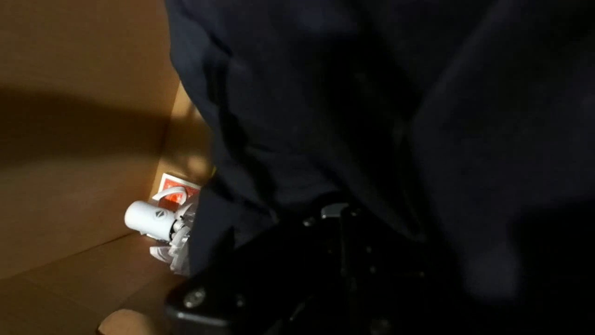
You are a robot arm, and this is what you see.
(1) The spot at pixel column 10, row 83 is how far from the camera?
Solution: I'd estimate 266 millimetres.
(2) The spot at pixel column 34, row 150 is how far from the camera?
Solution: I'd estimate 303 millimetres.
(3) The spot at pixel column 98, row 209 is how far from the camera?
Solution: I'd estimate 403 millimetres.
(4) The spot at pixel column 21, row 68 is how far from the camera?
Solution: I'd estimate 269 millimetres.
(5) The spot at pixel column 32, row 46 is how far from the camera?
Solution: I'd estimate 273 millimetres.
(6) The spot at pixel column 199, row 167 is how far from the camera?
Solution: I'd estimate 470 millimetres.
